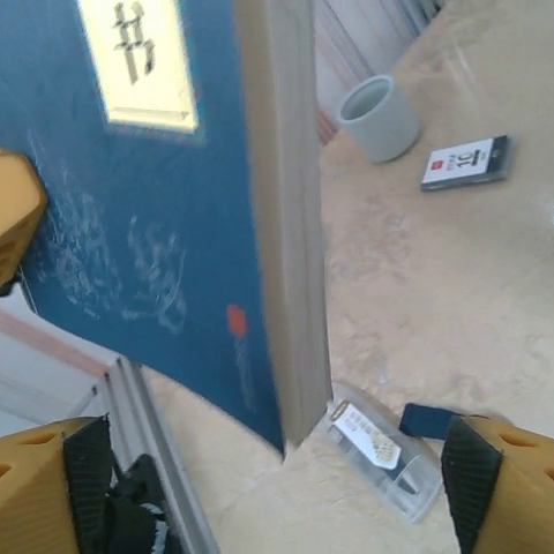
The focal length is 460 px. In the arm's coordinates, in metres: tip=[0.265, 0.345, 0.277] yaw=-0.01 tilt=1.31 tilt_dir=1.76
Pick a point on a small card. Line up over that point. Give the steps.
Small card: pixel (465, 162)
Spot straight below the gripper: below the picture
Offset right in the picture: about 0.054 m
Offset up in the picture: about 0.361 m
Picture right, in the arm's axes = (cos(yaw), sin(yaw)) = (cos(-0.01), sin(-0.01)) = (1.000, -0.010)
Picture up, in the arm's axes = (-sin(yaw), cos(yaw)) = (0.010, 1.000)
Move = offset right * picture right + offset up * picture up = 0.054 * (1.000, -0.010) + 0.361 * (0.010, 1.000) = (0.058, 0.360) m
Goal = tip + move = (0.265, 0.345) + (0.058, 0.360) = (0.323, 0.705) m
Distance to move = sqrt(0.058^2 + 0.360^2) = 0.365 m
Lined up before moving (within 0.02 m)? 0.365 >= 0.02, so no
